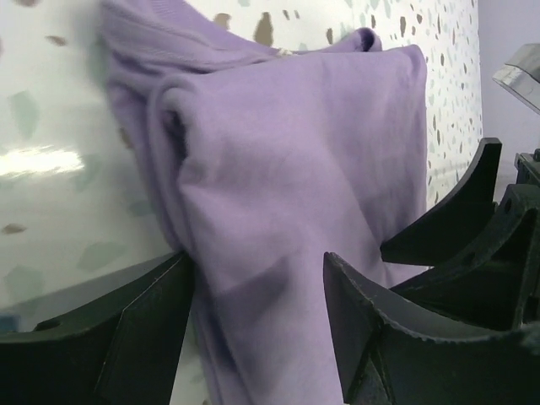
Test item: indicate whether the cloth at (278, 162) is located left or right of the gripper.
right
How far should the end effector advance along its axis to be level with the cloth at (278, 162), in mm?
37
